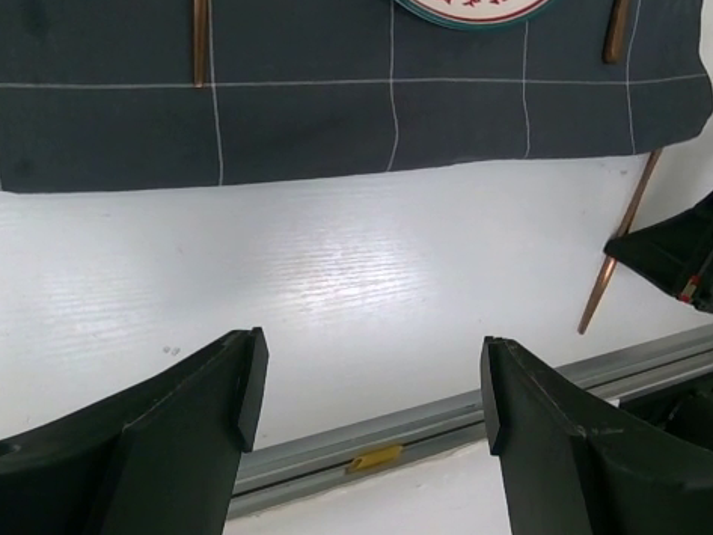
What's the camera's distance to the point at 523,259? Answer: 43.4 cm
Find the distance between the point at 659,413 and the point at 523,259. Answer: 27.7 cm
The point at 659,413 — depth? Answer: 57.5 cm
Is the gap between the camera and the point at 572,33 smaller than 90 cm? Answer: yes
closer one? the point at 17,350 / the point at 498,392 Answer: the point at 498,392
